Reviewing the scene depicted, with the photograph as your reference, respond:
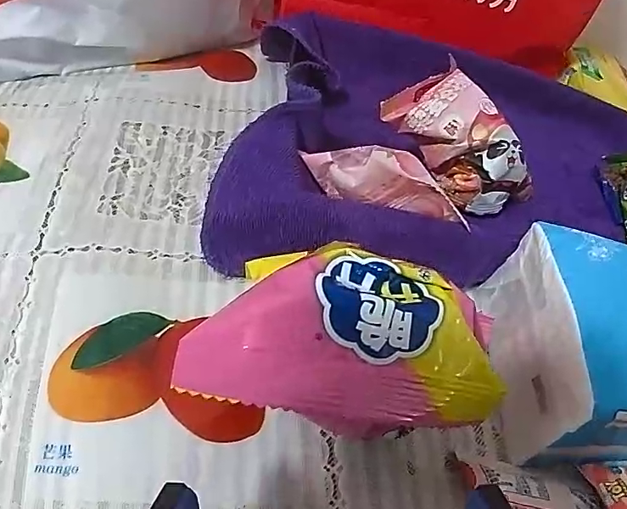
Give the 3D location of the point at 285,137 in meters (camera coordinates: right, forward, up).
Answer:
(-0.012, 0.228, 0.052)

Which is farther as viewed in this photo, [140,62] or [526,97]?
[526,97]

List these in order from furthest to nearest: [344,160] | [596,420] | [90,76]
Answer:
[90,76] > [344,160] > [596,420]

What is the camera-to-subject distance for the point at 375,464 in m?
0.175

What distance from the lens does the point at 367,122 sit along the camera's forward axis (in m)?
0.318

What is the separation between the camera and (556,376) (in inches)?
6.63

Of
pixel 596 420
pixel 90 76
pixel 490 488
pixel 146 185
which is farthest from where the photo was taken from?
pixel 90 76

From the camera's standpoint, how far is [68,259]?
20.9 cm

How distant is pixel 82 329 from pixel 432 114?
0.610 feet

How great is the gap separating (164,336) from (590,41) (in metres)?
0.525

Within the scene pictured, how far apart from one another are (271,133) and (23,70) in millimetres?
204

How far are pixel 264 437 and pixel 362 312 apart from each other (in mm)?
63

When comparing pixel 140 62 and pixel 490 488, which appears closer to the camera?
pixel 490 488

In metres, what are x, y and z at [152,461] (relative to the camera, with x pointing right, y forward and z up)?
(-0.055, 0.160, -0.068)

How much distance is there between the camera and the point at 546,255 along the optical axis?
0.617ft

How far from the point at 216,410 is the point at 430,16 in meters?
0.311

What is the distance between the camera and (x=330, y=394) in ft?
0.445

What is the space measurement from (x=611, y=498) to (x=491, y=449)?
0.183 feet

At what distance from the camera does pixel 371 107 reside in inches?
13.08

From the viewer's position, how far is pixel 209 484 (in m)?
0.159

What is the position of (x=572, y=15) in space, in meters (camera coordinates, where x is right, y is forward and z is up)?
(0.190, 0.334, 0.192)

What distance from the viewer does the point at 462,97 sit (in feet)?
0.829

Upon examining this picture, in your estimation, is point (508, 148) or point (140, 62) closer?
point (508, 148)
